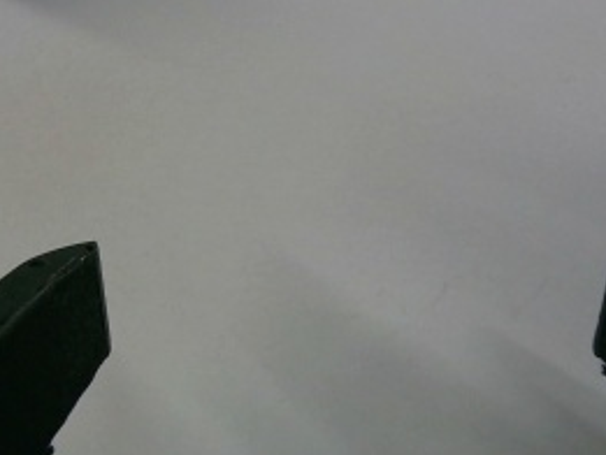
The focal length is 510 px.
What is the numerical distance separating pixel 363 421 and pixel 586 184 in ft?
0.31

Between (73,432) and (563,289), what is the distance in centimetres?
13.4

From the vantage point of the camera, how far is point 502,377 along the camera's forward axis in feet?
0.39

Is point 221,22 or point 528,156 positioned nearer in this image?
point 528,156

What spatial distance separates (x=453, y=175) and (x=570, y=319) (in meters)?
0.06

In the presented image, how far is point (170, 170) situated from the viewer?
0.626ft

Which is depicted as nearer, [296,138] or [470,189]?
[470,189]

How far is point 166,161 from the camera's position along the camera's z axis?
0.19 metres

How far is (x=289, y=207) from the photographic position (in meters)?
0.17

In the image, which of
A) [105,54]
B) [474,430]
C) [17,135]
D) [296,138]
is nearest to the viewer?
[474,430]

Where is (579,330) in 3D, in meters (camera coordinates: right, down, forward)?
(0.067, 0.025, 0.122)

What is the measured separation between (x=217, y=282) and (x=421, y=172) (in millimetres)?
74

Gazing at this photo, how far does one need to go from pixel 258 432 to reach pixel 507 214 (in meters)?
0.09

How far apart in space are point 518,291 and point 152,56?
199 millimetres

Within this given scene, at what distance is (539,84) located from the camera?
0.577 ft

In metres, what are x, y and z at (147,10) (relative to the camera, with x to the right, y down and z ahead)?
(-0.085, -0.119, 0.274)

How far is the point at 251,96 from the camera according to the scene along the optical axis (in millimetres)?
208

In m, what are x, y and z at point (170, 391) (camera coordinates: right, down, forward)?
(-0.035, 0.044, 0.135)

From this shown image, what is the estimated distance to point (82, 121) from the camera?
223 millimetres

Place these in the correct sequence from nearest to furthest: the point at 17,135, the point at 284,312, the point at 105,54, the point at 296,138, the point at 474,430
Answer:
the point at 474,430
the point at 284,312
the point at 296,138
the point at 17,135
the point at 105,54

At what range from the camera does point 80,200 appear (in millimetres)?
192

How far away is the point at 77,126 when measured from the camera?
222 mm

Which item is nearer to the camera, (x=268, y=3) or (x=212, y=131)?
(x=212, y=131)
